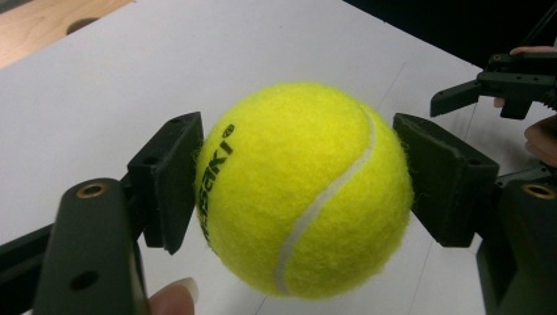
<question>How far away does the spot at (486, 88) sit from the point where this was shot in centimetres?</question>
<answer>Roughly 23.7 cm.</answer>
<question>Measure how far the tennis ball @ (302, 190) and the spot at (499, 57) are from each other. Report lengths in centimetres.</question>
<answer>Straight line: 27.9 cm.</answer>
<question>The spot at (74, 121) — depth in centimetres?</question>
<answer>23.7 cm, roughly.</answer>
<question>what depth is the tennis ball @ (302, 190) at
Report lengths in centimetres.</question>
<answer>6.9 cm.</answer>
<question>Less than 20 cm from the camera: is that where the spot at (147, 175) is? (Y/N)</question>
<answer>Y</answer>
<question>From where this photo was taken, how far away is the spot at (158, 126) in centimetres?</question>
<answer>The spot at (158, 126) sits about 24.6 cm away.</answer>
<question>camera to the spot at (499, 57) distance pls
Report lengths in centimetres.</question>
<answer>24.9 cm, roughly.</answer>
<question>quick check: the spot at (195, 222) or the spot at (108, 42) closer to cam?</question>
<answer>Pretty sure it's the spot at (195, 222).</answer>
